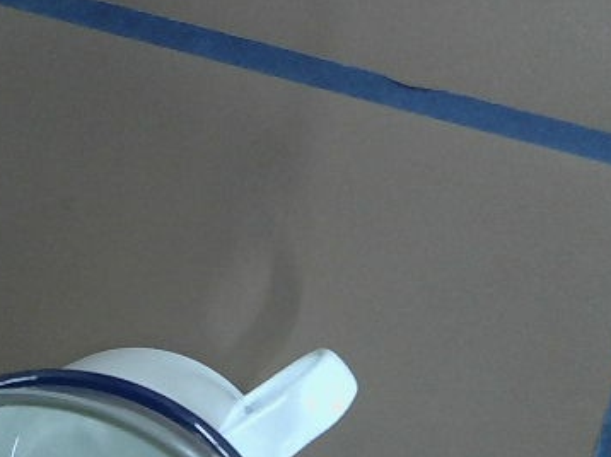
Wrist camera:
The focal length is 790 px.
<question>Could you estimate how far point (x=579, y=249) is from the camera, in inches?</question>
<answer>Estimated at 10.7 inches.</answer>
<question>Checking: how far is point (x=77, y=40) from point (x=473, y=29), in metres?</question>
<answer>Best guess: 0.134 metres.</answer>
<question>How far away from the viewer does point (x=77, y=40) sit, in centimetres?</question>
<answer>27.1 centimetres, roughly.</answer>
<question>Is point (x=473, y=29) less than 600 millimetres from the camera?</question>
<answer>yes</answer>
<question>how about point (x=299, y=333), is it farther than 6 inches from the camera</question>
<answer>yes</answer>
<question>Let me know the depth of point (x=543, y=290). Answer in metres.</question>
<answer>Looks like 0.271 metres.</answer>
